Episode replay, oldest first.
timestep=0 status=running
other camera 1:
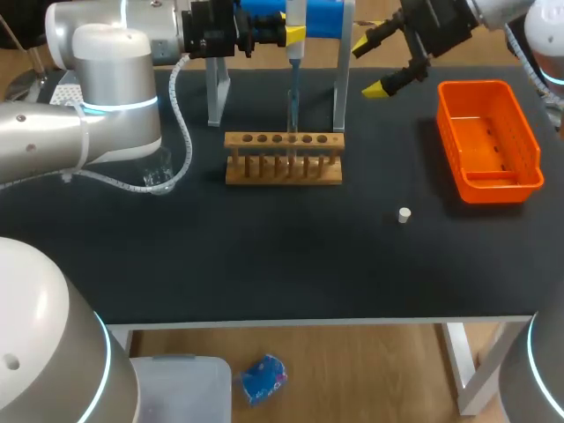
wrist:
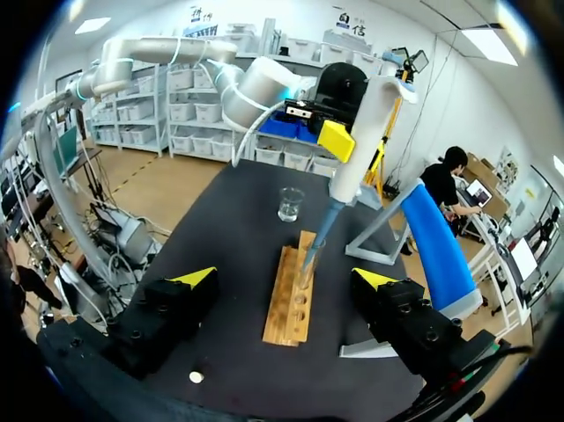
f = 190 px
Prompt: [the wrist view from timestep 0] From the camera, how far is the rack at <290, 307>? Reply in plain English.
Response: Judging by eye, the rack at <290, 307> is 0.27 m from the camera.

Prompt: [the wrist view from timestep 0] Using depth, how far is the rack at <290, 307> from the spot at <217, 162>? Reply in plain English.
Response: The actual distance between the rack at <290, 307> and the spot at <217, 162> is close to 2.27 m.

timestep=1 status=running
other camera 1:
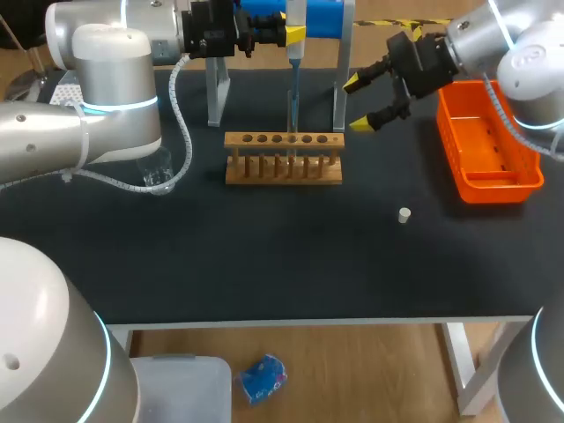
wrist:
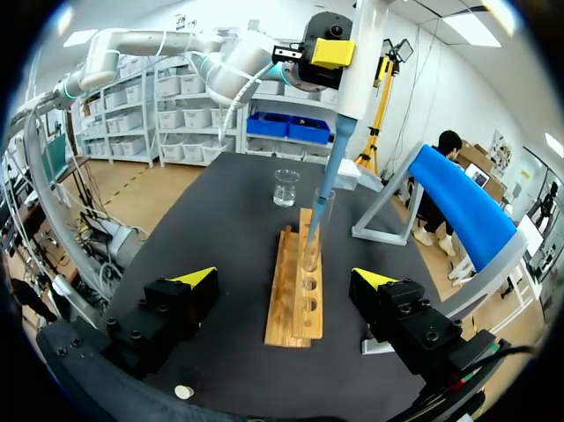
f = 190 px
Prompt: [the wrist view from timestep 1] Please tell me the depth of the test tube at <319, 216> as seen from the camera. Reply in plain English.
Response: Seen from the camera, the test tube at <319, 216> lies at a depth of 0.19 m.

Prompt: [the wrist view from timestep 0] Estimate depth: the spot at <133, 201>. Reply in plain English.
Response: Judging by eye, the spot at <133, 201> is 1.45 m from the camera.

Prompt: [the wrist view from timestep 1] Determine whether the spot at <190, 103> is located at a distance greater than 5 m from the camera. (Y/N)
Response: N

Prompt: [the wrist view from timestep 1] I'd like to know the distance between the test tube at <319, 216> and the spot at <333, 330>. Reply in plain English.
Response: The straight-line distance between the test tube at <319, 216> and the spot at <333, 330> is 0.21 m.

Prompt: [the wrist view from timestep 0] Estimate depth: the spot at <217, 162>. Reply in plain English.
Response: The distance from the camera to the spot at <217, 162> is 2.23 m.

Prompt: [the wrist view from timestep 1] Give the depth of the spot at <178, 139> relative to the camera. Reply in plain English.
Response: From where the picture was taken, the spot at <178, 139> is about 2.12 m away.

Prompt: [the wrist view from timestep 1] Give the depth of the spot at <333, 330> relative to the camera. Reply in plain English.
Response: The depth of the spot at <333, 330> is 0.25 m.

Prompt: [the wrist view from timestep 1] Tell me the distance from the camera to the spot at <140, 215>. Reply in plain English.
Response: From the lens, the spot at <140, 215> is about 1.38 m away.

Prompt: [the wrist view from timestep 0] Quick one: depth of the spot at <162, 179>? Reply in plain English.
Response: Judging by eye, the spot at <162, 179> is 1.80 m from the camera.

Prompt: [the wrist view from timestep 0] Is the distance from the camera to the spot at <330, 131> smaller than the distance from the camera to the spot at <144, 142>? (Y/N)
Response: Y

